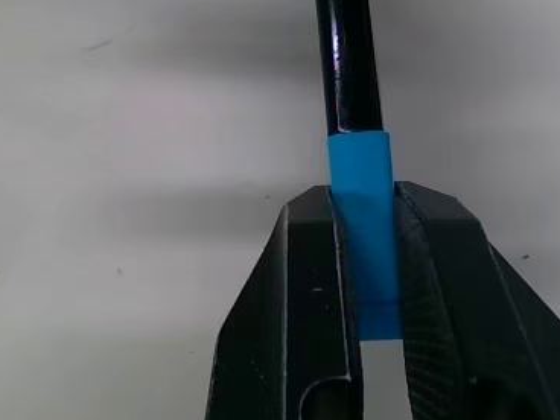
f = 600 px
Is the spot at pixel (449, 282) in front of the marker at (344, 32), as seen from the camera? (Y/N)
Y

